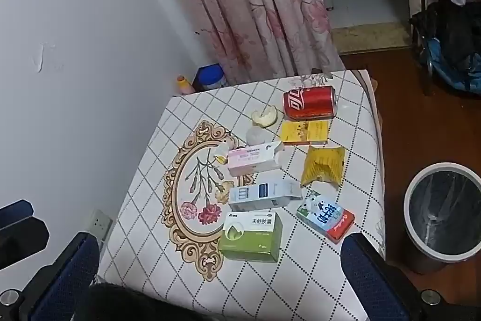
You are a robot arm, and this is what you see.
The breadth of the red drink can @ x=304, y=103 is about 6.6 cm.
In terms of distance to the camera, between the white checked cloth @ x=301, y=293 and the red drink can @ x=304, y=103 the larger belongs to the red drink can.
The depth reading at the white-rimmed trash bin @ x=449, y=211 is 59.5 cm.
